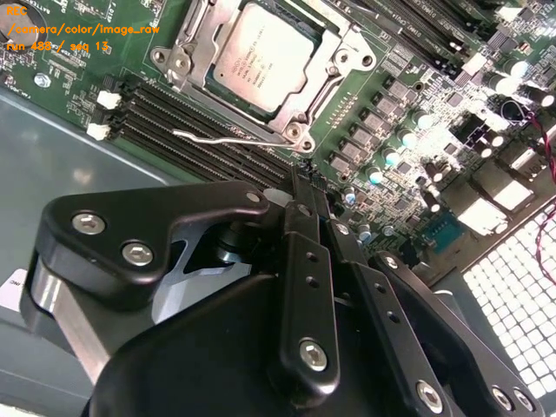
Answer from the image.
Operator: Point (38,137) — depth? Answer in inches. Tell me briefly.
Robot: Point (38,137) sits 7.2 inches from the camera.
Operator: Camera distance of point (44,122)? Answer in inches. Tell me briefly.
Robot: The depth of point (44,122) is 7.7 inches.
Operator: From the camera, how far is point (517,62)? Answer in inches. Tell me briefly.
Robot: Point (517,62) is at a depth of 6.7 inches.
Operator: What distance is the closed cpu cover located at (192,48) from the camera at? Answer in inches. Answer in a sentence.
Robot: The closed cpu cover located at (192,48) appears at a camera distance of 6.9 inches.
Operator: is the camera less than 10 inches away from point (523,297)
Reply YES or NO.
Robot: YES
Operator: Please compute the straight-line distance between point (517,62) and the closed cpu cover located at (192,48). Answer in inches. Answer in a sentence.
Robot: The actual distance between point (517,62) and the closed cpu cover located at (192,48) is close to 6.4 inches.
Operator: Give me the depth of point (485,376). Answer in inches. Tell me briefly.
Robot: The distance between the lens and point (485,376) is 3.2 inches.
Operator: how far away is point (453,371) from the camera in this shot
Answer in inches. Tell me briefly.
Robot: The camera is separated from point (453,371) by 3.5 inches.
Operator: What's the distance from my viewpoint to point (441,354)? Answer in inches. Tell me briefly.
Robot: In camera coordinates, point (441,354) has a depth of 3.7 inches.
